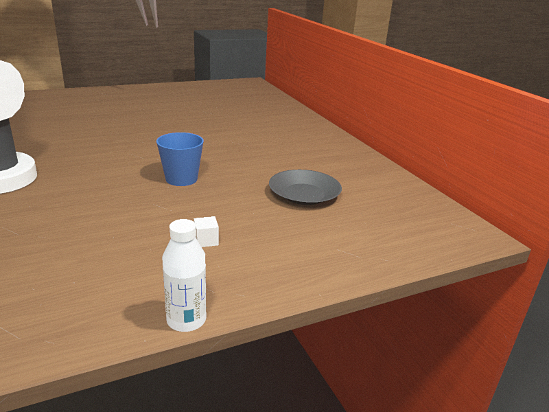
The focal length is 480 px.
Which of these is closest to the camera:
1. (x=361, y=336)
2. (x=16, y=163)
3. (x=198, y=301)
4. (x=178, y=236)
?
(x=178, y=236)

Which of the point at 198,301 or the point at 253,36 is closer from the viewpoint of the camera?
the point at 198,301

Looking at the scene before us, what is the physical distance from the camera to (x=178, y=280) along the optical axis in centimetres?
57.3

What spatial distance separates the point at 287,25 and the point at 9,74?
0.944m

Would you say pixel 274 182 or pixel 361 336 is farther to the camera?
pixel 361 336

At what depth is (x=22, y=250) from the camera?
743mm

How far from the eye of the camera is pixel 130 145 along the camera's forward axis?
1130 mm

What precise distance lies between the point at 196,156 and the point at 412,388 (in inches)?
32.55

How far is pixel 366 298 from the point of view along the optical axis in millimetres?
705

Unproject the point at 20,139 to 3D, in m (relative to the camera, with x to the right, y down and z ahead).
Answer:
(-0.594, -0.155, 1.125)

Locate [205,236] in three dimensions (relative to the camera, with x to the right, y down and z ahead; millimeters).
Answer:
(-111, 49, 773)

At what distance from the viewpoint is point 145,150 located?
1.111 meters

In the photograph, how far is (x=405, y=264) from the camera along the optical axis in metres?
0.770

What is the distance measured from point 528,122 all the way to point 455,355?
54.4 centimetres

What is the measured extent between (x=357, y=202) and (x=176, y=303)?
1.548ft

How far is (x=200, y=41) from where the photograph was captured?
234.4 centimetres

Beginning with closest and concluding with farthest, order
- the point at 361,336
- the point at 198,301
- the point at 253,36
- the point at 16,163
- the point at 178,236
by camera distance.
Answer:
the point at 178,236
the point at 198,301
the point at 16,163
the point at 361,336
the point at 253,36

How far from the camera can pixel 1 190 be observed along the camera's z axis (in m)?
0.888

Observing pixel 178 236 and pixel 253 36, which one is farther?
pixel 253 36

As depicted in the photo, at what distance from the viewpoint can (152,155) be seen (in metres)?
1.089

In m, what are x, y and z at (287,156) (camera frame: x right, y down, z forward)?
(0.031, -0.115, 1.127)

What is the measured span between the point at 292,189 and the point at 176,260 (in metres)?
0.444

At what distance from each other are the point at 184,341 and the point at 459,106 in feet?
2.312
